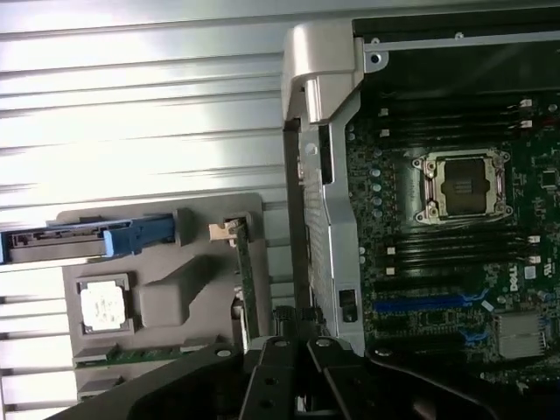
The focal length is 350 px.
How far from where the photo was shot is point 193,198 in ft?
1.195

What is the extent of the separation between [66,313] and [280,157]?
0.287 metres

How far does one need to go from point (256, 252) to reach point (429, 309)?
191mm

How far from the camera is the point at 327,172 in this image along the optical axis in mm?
224

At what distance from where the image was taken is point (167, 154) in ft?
1.212

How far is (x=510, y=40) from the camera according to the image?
0.838ft

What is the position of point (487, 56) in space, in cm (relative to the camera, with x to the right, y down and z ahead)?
(16.8, -12.7, 27.4)

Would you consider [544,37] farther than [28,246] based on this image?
Yes

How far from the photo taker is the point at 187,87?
367 mm

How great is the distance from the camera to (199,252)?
36.1 cm

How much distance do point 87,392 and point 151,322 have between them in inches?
7.46

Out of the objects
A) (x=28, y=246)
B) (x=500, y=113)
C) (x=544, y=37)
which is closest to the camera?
(x=28, y=246)

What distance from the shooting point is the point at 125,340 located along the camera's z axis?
0.364 m

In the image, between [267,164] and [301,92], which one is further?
[267,164]

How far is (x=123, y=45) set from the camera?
0.365 m

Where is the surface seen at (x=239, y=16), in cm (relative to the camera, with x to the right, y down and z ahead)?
(-4.2, -21.0, 36.2)

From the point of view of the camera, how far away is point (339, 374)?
0.290ft

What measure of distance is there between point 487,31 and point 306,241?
23.2 centimetres

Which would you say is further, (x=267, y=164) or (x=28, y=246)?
(x=267, y=164)

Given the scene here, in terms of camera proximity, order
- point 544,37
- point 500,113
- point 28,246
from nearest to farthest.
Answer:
point 28,246 < point 544,37 < point 500,113

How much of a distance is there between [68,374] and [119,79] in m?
0.326

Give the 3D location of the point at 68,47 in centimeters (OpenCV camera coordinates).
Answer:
(-22.5, -17.8, 36.4)

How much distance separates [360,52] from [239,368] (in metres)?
0.241
